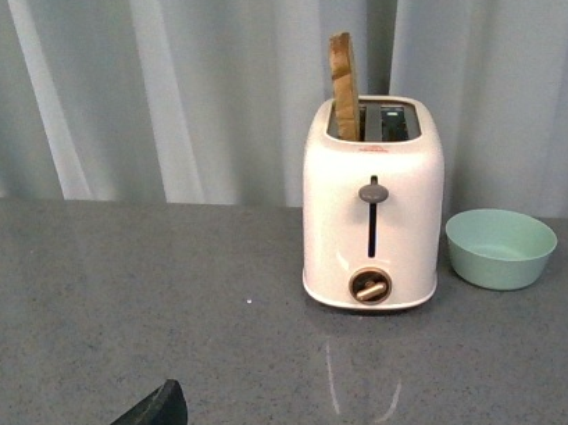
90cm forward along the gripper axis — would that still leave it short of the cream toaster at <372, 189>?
no
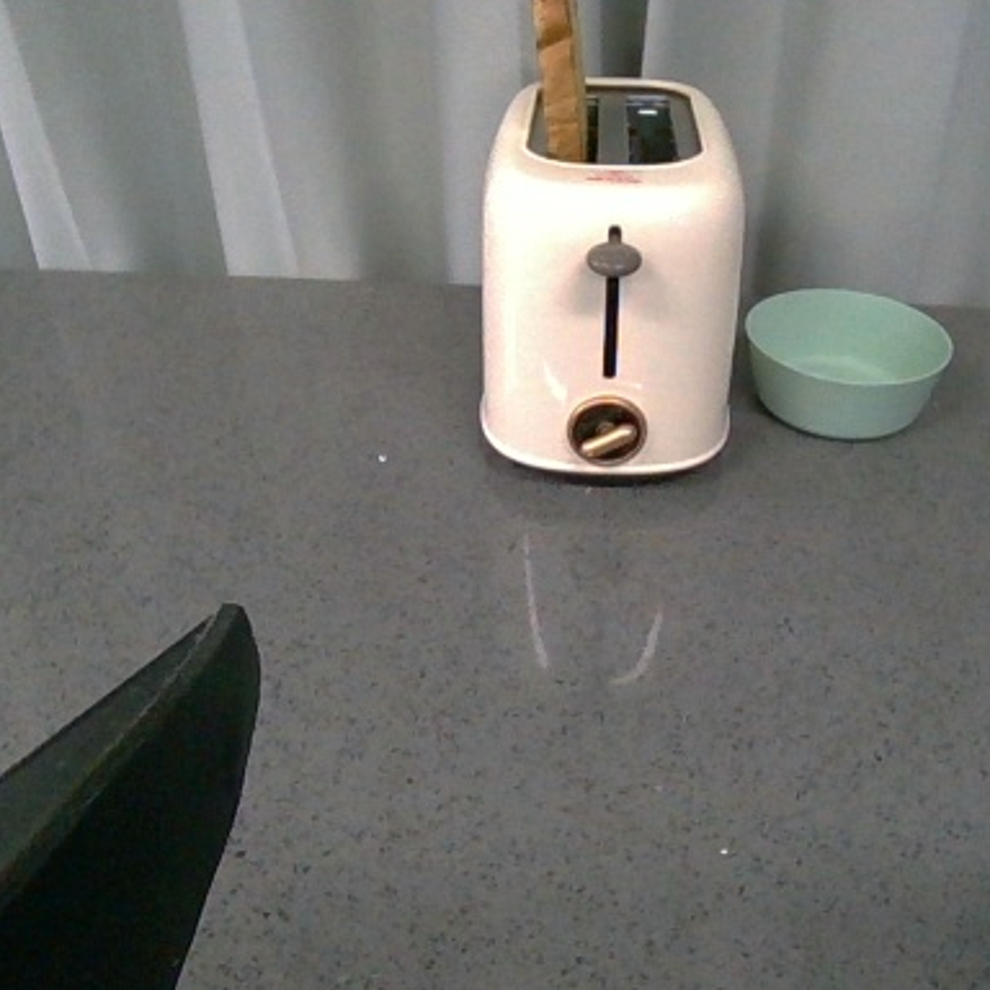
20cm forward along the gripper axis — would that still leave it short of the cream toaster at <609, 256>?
yes
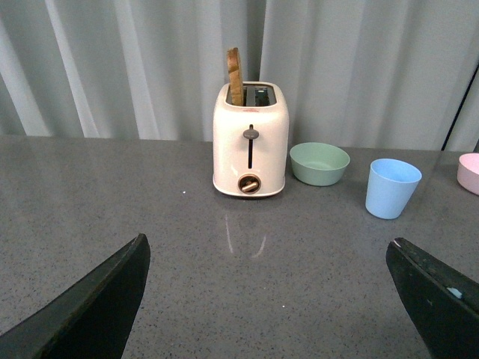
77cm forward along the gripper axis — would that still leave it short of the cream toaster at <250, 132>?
no
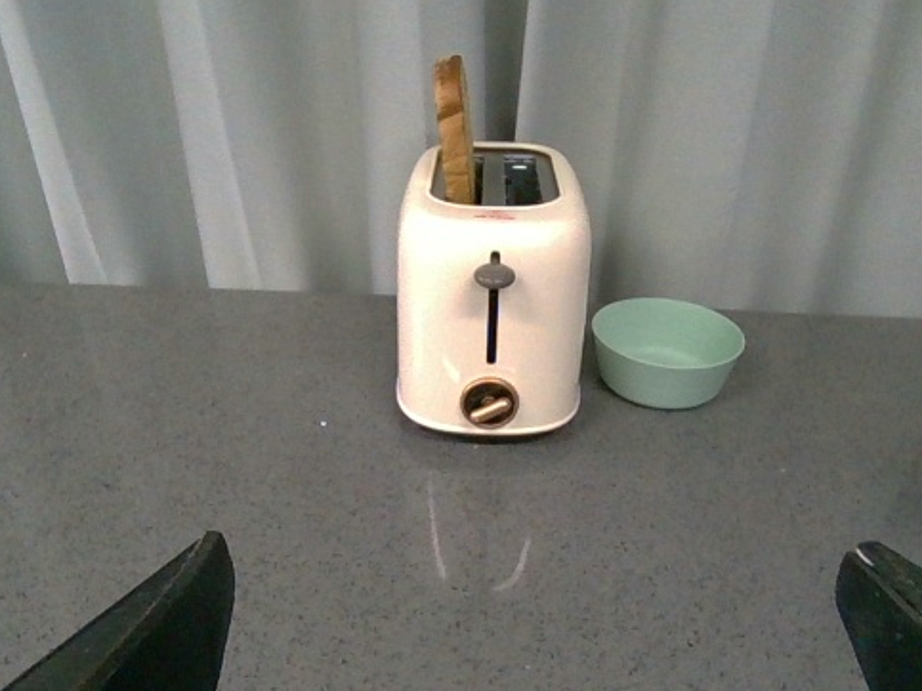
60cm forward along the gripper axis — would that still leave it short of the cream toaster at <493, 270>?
no
